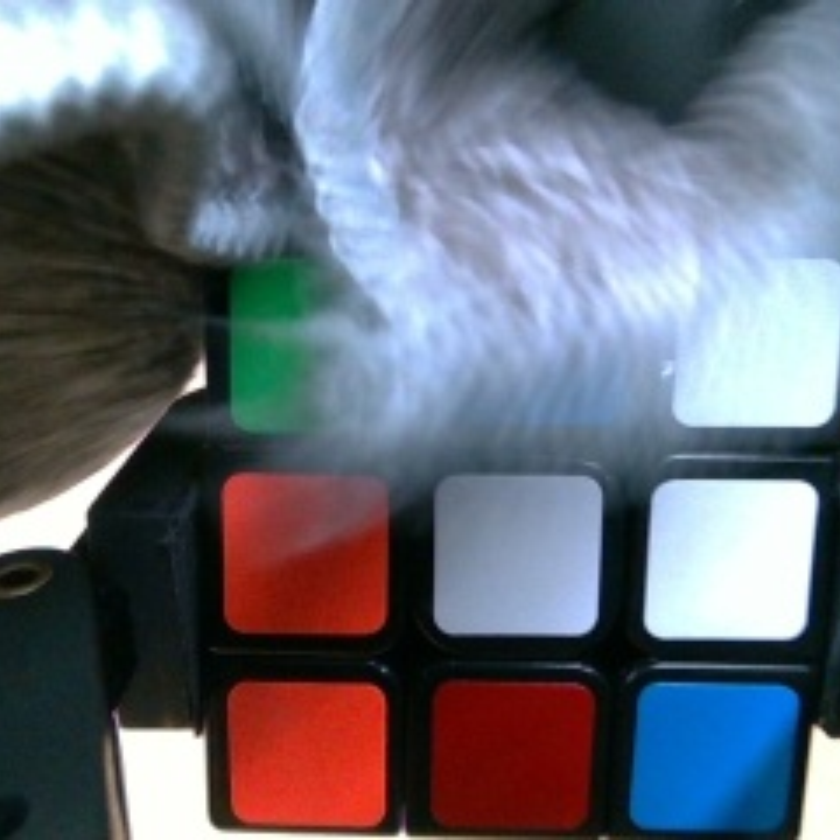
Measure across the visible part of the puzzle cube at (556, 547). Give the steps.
Actual span ≈ 6.3 cm
Edge pixels: (197, 547), (831, 547)
Span in the image = 831 − 197 = 634 px
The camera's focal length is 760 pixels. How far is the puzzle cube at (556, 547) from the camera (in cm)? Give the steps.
Depth = focal length × actual span ÷ span in the image = 760 × 6.3 ÷ 634 = 7.6 cm
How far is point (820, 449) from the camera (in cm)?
7.4
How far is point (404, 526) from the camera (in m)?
0.076
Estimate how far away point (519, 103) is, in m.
0.072
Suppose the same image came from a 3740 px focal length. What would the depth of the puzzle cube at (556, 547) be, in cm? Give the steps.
Depth = focal length × actual span ÷ span in the image = 3740 × 6.3 ÷ 634 = 37.2 cm
